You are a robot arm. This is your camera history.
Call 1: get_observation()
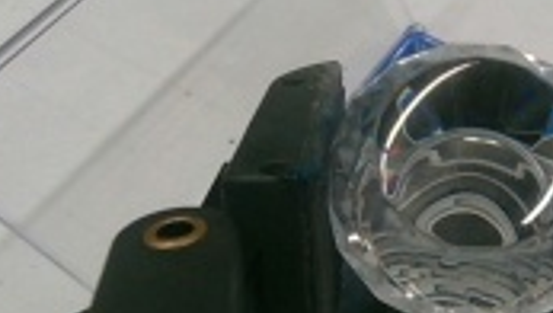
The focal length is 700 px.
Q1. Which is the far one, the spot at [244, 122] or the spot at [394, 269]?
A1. The spot at [244, 122].

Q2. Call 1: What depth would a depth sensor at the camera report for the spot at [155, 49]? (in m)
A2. 0.292 metres.

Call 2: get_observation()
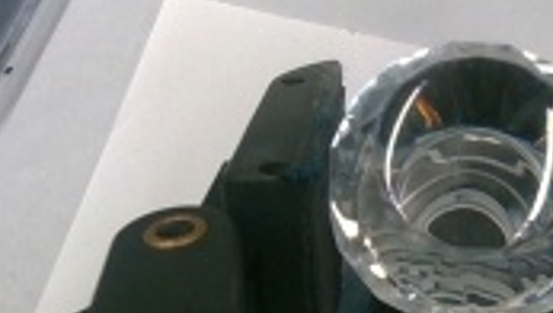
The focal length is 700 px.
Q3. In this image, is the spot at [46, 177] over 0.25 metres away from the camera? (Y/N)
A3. N.

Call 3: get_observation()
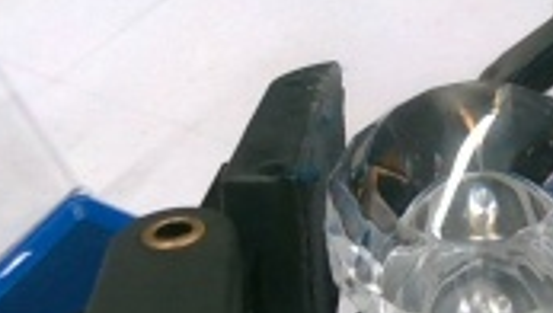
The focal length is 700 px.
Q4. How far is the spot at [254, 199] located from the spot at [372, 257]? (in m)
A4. 0.016 metres.

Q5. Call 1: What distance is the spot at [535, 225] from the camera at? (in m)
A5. 0.089 metres.

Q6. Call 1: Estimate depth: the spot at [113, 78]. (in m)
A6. 0.287 metres.

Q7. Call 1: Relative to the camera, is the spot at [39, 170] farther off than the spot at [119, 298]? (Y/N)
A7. Y.

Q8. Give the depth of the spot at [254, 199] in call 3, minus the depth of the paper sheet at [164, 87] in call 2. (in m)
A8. -0.084 metres.

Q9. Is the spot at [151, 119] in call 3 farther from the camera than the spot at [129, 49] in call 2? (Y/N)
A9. Y.

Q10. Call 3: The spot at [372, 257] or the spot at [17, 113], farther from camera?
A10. The spot at [17, 113].

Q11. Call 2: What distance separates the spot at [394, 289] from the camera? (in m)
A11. 0.087 metres.

